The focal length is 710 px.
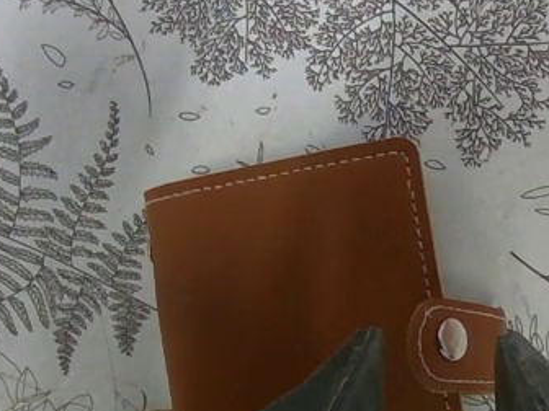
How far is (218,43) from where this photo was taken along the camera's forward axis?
211 millimetres

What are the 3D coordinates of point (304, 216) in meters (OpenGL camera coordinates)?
(0.008, -0.003, -0.181)

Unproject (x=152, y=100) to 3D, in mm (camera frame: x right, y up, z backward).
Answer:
(-33, 29, -215)

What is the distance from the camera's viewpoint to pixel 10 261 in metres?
0.224

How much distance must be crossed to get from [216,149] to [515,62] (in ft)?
0.284

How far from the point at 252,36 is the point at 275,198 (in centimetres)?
5.2

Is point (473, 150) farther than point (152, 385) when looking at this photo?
No

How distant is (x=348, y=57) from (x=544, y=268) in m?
0.080

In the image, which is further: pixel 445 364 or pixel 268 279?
pixel 268 279

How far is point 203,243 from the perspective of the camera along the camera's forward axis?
19.2 cm

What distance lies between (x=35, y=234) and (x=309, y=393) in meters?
0.138

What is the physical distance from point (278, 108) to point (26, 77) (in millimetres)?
74

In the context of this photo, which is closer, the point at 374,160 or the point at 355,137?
the point at 374,160

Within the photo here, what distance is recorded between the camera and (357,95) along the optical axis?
0.199 metres

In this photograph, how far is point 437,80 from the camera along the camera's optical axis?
19.3cm

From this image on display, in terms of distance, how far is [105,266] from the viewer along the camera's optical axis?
21.6 cm

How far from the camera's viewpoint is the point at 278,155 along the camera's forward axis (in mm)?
204

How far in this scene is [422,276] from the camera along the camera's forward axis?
168 millimetres

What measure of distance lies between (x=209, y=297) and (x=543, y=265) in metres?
0.089

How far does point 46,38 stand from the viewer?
0.740 feet

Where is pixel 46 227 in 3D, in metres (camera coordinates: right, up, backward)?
(-0.063, -0.007, -0.222)

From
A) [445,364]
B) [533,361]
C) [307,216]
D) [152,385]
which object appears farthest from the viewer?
[152,385]

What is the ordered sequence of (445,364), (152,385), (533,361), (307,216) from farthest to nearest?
(152,385)
(307,216)
(445,364)
(533,361)
